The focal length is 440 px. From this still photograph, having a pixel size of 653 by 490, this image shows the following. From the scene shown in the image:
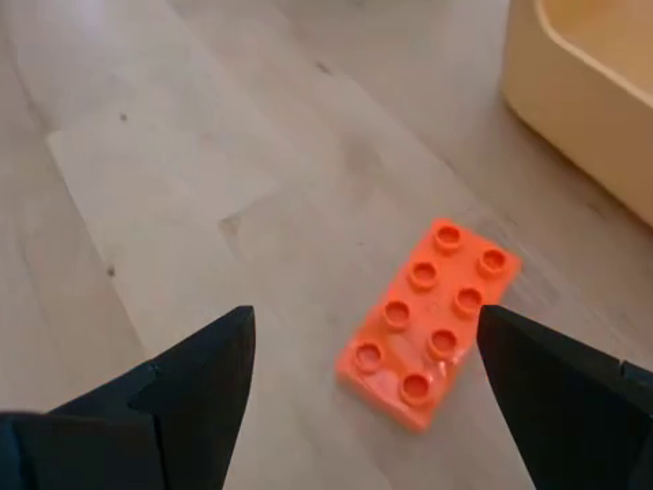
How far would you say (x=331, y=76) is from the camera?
0.692 ft

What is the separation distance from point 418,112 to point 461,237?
7.8 cm

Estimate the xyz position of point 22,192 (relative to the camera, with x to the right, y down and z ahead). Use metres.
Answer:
(-0.135, -0.023, 0.192)

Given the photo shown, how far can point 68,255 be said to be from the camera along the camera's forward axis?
17.6 centimetres

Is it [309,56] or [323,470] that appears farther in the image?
[309,56]

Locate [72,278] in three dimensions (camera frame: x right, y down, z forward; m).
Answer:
(-0.099, 0.013, 0.171)

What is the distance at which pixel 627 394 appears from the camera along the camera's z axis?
62mm

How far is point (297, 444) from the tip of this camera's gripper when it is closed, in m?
0.06

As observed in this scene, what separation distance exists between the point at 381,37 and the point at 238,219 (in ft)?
0.40

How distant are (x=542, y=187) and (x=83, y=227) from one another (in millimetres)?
188

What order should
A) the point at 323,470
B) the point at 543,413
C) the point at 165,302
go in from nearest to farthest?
the point at 543,413
the point at 323,470
the point at 165,302

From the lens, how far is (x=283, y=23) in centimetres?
23.1

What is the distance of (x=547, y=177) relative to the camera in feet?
0.59

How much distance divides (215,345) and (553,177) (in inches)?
6.15

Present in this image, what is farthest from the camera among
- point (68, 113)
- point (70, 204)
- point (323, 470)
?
point (68, 113)

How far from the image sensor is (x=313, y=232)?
17.3cm

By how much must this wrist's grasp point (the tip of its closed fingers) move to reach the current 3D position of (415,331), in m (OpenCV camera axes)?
(0.017, 0.008, 0.026)

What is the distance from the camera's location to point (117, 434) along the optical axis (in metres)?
0.05

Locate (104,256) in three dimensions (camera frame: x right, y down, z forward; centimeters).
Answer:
(-8.9, 0.5, 17.4)

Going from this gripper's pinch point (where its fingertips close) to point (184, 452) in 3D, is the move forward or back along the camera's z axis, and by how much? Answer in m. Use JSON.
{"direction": "back", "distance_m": 0.043}

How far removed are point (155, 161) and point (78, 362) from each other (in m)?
0.09

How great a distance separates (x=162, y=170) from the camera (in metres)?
0.19

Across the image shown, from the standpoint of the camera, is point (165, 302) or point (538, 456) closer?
point (538, 456)

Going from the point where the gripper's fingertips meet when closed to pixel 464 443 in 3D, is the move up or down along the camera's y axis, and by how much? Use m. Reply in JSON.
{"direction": "down", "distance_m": 0.043}

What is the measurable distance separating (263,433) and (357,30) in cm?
19.3

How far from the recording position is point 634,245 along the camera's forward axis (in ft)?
0.54

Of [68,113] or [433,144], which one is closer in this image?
[433,144]
